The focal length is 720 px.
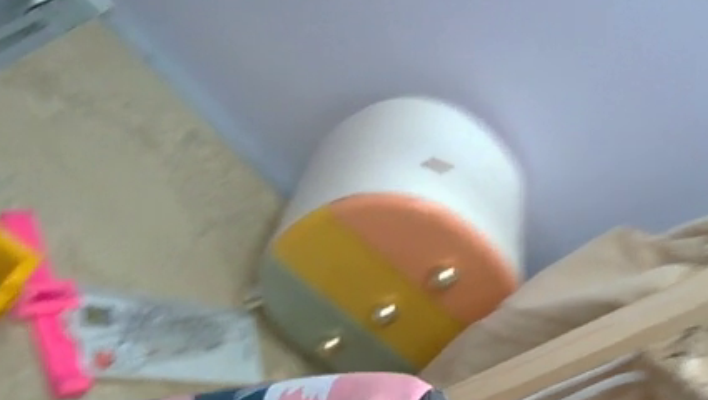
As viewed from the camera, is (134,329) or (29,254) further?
(134,329)

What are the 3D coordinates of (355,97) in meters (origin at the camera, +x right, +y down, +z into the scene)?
(0.005, -0.106, 0.777)

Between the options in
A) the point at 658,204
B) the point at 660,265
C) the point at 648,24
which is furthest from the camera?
the point at 658,204

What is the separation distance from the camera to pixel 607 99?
2.211ft

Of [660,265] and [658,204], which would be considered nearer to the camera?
[660,265]

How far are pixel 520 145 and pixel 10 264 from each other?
469 millimetres

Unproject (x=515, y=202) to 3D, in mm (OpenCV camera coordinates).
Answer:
(161, 2, 699)

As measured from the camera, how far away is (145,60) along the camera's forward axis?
0.824 meters

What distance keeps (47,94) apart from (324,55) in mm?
260

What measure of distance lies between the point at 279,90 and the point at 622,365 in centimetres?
51.9

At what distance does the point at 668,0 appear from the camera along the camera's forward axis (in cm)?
61.0

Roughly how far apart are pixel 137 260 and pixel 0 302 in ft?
0.610

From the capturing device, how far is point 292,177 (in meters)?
0.857

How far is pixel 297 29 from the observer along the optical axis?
0.762 metres

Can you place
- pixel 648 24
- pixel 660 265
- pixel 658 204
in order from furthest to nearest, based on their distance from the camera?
1. pixel 658 204
2. pixel 648 24
3. pixel 660 265

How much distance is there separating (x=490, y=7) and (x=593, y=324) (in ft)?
1.245

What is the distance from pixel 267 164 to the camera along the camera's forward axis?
85.9 cm

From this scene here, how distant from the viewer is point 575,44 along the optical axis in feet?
2.168

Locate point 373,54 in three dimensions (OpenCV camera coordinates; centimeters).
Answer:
(2.3, -14.4, 74.4)

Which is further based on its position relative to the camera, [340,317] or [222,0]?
[222,0]

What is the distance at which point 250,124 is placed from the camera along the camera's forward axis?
843mm

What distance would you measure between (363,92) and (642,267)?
1.251 ft

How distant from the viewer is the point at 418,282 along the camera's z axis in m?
0.627
